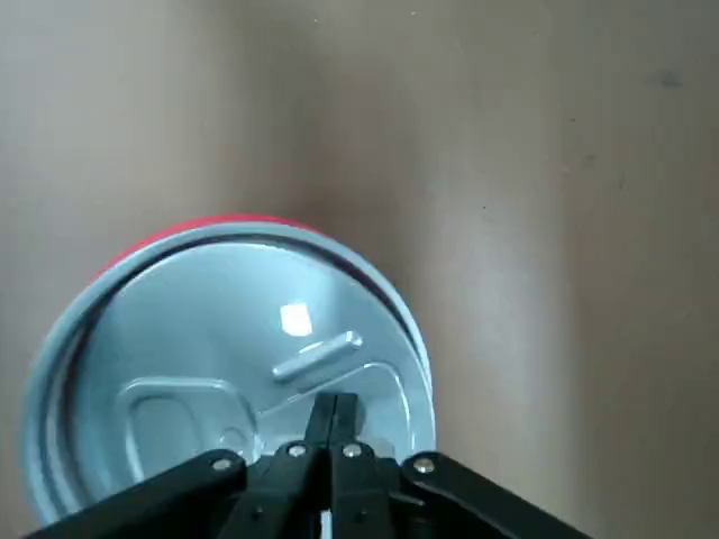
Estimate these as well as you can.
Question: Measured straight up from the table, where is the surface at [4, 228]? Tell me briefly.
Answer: Its height is 0 millimetres.

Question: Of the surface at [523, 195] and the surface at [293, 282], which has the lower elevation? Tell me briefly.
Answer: The surface at [523, 195] is lower.

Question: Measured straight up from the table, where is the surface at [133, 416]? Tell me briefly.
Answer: It's 182 millimetres up.

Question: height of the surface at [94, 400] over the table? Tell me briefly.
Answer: Its height is 181 millimetres.

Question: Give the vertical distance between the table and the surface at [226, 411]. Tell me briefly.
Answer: Its height is 185 millimetres.

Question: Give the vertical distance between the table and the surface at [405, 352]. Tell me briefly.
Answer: It's 207 millimetres up.

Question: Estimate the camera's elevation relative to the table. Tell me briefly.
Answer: It's 385 millimetres up.

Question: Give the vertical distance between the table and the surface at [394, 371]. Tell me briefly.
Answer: It's 205 millimetres up.

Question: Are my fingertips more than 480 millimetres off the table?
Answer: no

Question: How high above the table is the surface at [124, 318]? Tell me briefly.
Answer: Its height is 187 millimetres.

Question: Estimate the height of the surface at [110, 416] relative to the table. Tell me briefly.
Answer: It's 181 millimetres up.

